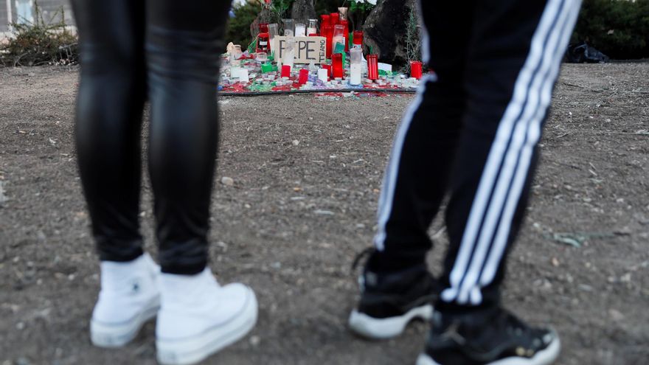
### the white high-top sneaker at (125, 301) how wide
10 cm

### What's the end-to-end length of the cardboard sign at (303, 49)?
29 cm

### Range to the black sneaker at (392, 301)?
161 cm

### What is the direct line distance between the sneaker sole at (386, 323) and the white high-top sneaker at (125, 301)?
45 cm

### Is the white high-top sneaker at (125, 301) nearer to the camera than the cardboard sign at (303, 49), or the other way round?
the white high-top sneaker

